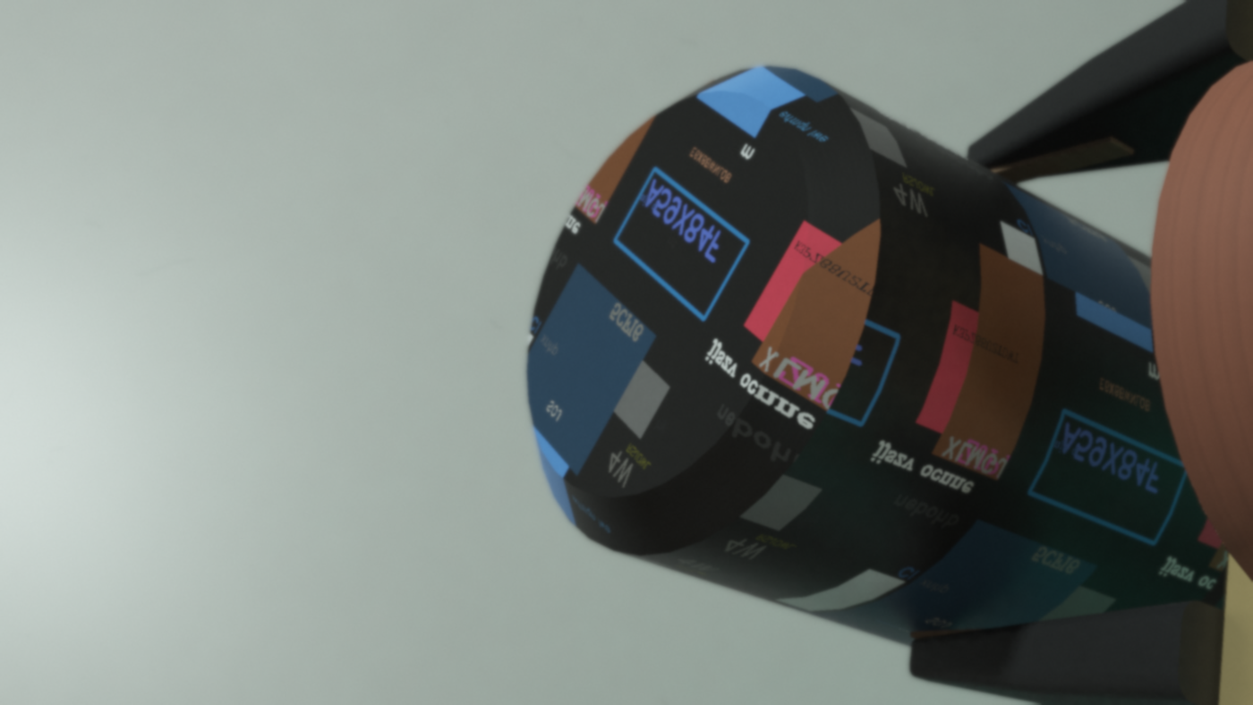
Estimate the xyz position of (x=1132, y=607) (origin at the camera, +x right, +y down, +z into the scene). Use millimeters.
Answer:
(70, 35, 277)

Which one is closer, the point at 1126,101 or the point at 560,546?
the point at 1126,101

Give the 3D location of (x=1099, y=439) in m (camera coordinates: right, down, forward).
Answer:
(0.061, 0.011, 0.261)

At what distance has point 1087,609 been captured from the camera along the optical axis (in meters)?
0.275

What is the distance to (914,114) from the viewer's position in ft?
3.896

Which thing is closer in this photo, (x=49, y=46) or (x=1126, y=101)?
(x=1126, y=101)

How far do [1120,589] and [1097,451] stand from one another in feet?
0.078

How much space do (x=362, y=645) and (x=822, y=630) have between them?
243 millimetres

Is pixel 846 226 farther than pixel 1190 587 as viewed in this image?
No

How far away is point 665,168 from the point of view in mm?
267

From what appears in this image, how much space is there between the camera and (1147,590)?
276 millimetres

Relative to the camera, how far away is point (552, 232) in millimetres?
1153

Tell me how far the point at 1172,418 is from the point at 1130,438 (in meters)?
0.048

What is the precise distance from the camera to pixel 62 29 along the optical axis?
1.197 meters

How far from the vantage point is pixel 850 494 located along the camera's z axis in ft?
0.803

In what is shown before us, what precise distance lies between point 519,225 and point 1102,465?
0.905m

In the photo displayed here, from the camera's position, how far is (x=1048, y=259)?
26.2 cm
